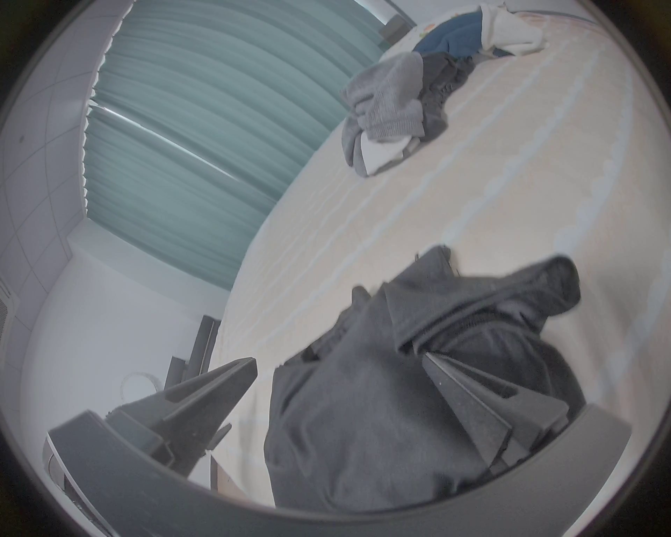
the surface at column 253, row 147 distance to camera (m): 1.21
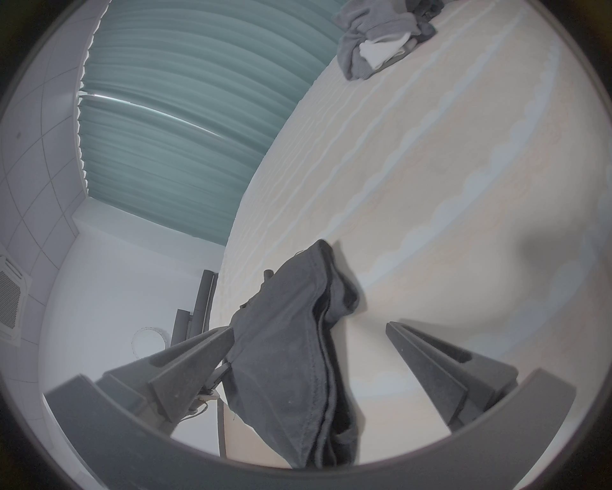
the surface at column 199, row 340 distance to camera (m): 0.07
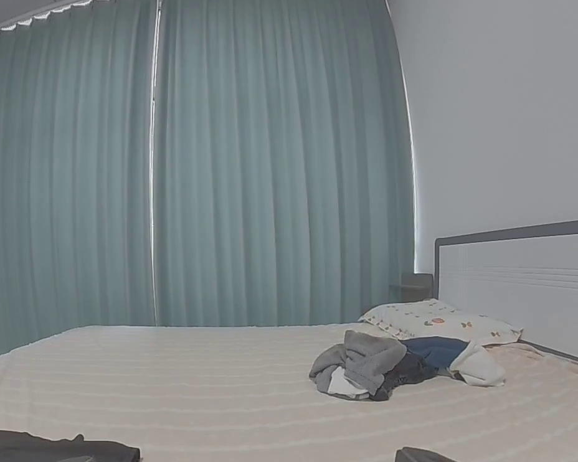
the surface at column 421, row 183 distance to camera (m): 2.04
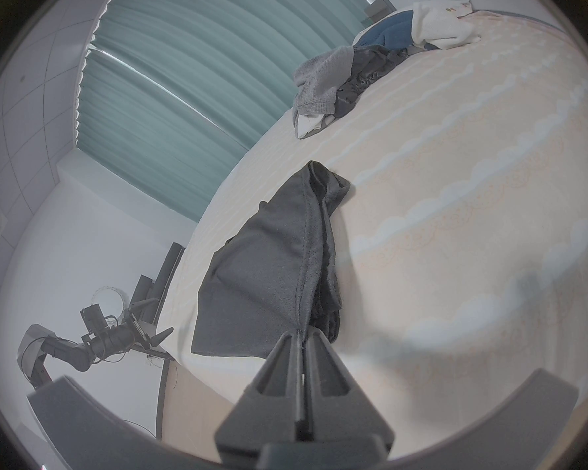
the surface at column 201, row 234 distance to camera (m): 0.84
